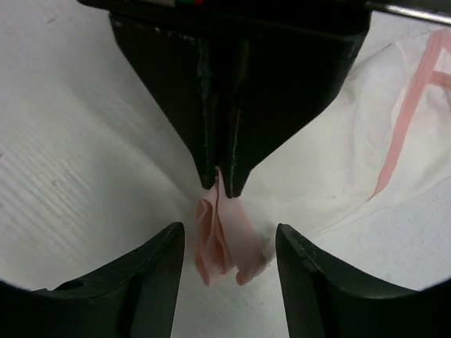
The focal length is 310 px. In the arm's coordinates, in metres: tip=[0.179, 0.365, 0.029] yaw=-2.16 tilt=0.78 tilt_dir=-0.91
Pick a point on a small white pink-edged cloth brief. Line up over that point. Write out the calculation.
Small white pink-edged cloth brief: pixel (400, 128)
Spot straight below the gripper: (224, 225)
Error right in the picture ≈ 0.136 m
Error up in the picture ≈ 0.051 m
Picture right, in the arm's axes = (cos(yaw), sin(yaw)) = (cos(-2.16), sin(-2.16)) = (-0.556, -0.831)
Picture up, in the arm's axes = (-sin(yaw), cos(yaw)) = (0.831, -0.556)
Move = error right × picture right + error up × picture up = 0.136 × (-0.556, -0.831) + 0.051 × (0.831, -0.556) = (-0.033, -0.141) m
Target = tip + move = (0.179, 0.365) + (-0.033, -0.141) = (0.146, 0.224) m
Distance to move = √((-0.033)² + (-0.141)²) = 0.145 m
Lined up to begin with (within 0.02 m)? 0.145 ≥ 0.02, so no
